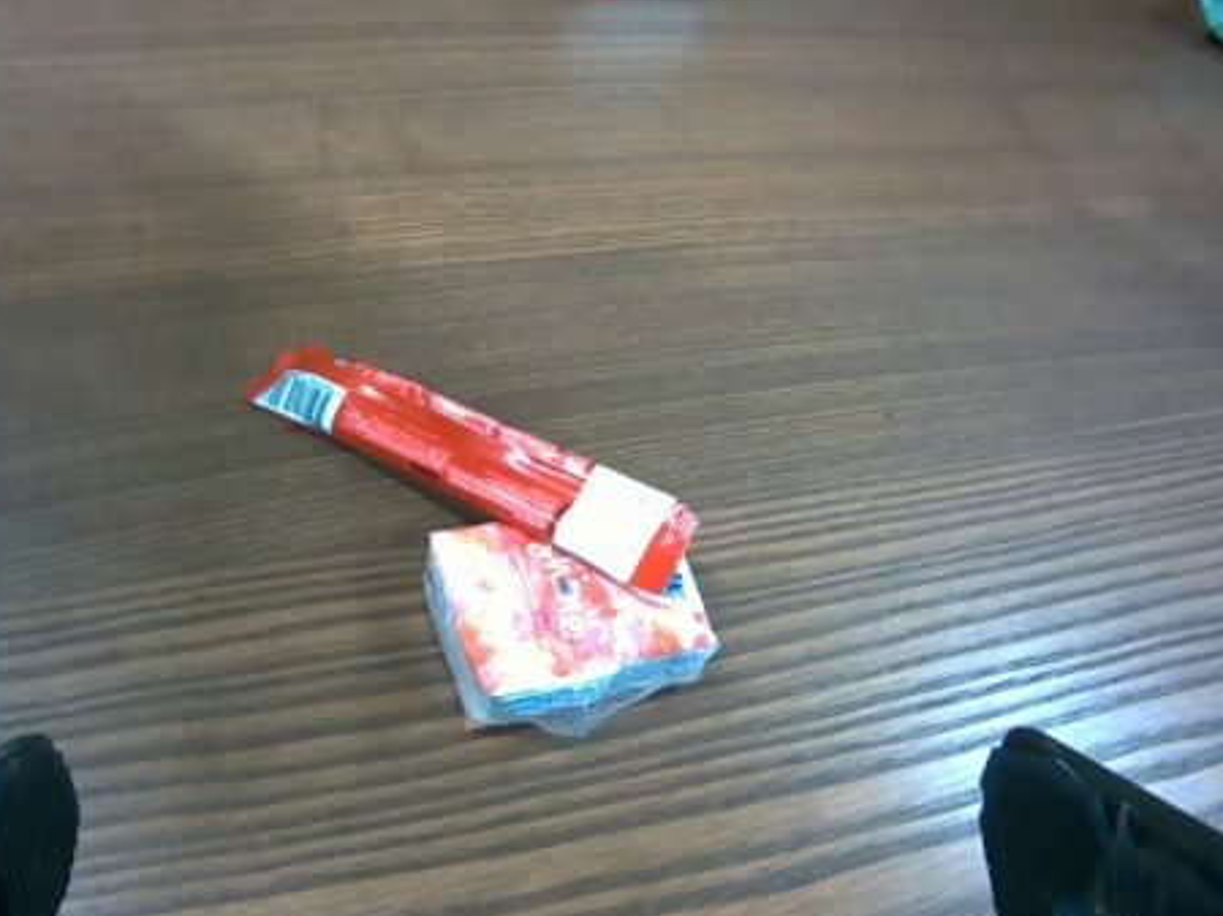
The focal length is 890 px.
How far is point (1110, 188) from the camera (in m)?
0.460
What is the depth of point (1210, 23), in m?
0.570
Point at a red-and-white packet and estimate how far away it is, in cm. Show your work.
Pixel: (574, 504)
Edges: (457, 493), (490, 419)
Size in pixels = √((490 − 457)² + (493 − 419)²) = 81 px
Actual size ≈ 2.5 cm
Depth = focal length × actual size ÷ size in pixels = 890 × 2.5 ÷ 81 = 27.5 cm
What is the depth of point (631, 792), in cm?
24.8
